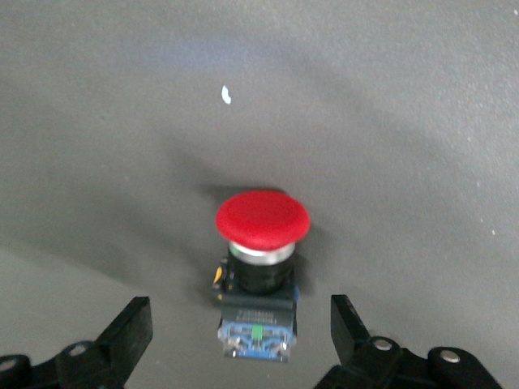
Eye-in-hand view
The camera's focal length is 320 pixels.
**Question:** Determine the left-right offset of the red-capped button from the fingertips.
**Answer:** Something like 0.011 meters right.

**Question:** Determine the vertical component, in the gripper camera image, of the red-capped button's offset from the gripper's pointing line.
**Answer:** 0.057 meters up.

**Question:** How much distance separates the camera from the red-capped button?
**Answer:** It's 0.124 meters away.

